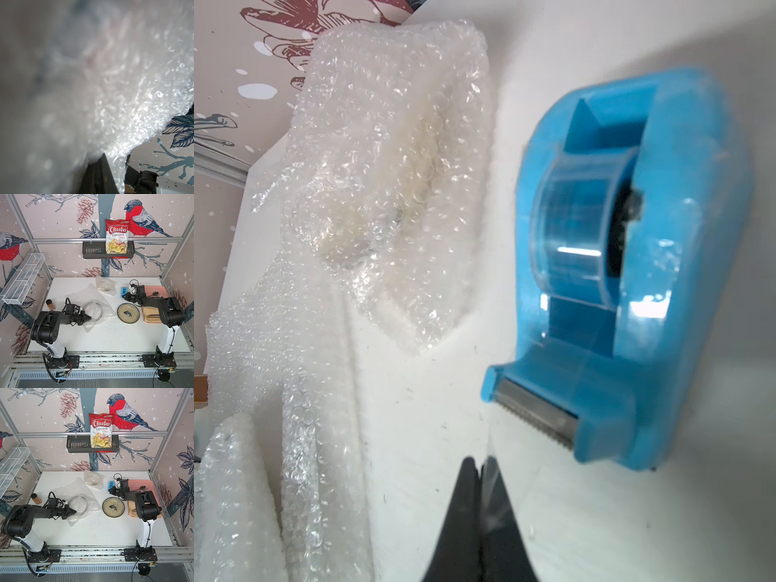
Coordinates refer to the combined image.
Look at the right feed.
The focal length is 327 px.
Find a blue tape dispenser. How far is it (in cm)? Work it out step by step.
Location: (646, 252)
Edges: (577, 460), (658, 72)
Size in the image = sqrt((658 - 577)^2 + (460 - 72)^2) = 396 px
True size: about 9.0 cm
Depth = focal length * true size / size in the image = 327 * 9.0 / 396 = 7.4 cm
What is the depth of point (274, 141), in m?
0.565
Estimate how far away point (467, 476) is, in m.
0.084
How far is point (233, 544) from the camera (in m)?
0.194
